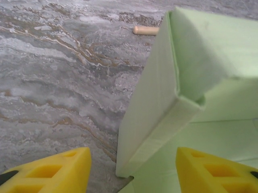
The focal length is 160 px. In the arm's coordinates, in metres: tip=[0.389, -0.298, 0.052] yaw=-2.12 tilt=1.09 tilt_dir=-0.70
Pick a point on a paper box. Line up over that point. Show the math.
Paper box: at (161, 100)
Going straight down, the gripper lands at: (133, 156)
Gap right in the picture ≈ -0.004 m
Gap up in the picture ≈ 0.006 m
Picture right, in the arm's axes = (cos(yaw), sin(yaw)) = (cos(-2.12), sin(-2.12)) = (-0.522, -0.853)
Picture up, in the arm's axes = (-sin(yaw), cos(yaw)) = (0.853, -0.522)
Move = gap right × picture right + gap up × picture up = -0.004 × (-0.522, -0.853) + 0.006 × (0.853, -0.522) = (0.007, 0.000) m
Target = tip + move = (0.389, -0.298) + (0.007, 0.000) = (0.396, -0.298) m
Distance to move = √(0.007² + 0.000²) = 0.007 m
Lined up to begin with (within 0.02 m)? 0.007 < 0.02, so yes
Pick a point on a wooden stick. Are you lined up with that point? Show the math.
Wooden stick: at (145, 30)
Going straight down, the gripper lands at: (133, 156)
Gap right in the picture ≈ 0.024 m
Gap up in the picture ≈ 0.170 m
Picture right, in the arm's axes = (cos(yaw), sin(yaw)) = (cos(-2.12), sin(-2.12)) = (-0.522, -0.853)
Picture up, in the arm's axes = (-sin(yaw), cos(yaw)) = (0.853, -0.522)
Move = gap right × picture right + gap up × picture up = 0.024 × (-0.522, -0.853) + 0.170 × (0.853, -0.522) = (0.132, -0.109) m
Target = tip + move = (0.389, -0.298) + (0.132, -0.109) = (0.521, -0.407) m
Distance to move = √(0.132² + (-0.109)²) = 0.171 m
Lined up (within 0.02 m)? 0.171 ≥ 0.02, so no
